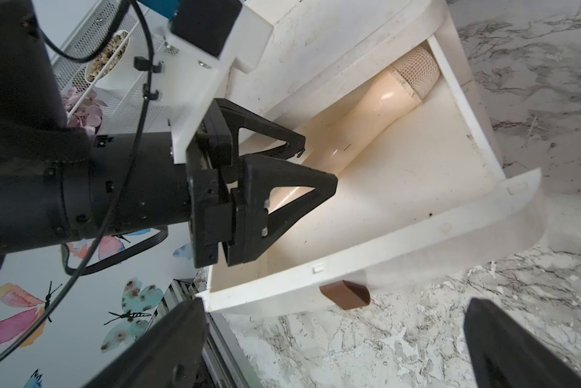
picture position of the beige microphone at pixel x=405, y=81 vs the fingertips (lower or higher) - Higher.
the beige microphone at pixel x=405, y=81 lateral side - Right.
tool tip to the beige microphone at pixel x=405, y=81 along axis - 17.8 centimeters.
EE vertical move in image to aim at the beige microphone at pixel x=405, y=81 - Up.
